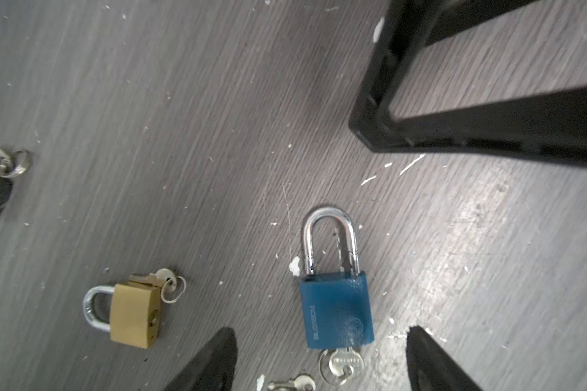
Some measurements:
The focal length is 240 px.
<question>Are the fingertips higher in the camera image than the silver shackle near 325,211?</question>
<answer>no</answer>
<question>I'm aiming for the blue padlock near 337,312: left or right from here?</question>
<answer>right</answer>
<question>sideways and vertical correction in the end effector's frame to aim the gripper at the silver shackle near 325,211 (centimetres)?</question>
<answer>right: 0.5 centimetres, up: 2.3 centimetres</answer>
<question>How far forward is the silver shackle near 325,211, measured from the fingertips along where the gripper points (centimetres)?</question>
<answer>6.2 centimetres</answer>
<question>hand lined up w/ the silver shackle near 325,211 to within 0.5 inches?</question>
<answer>no</answer>
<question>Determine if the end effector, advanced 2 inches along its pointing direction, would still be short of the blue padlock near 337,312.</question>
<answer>no</answer>
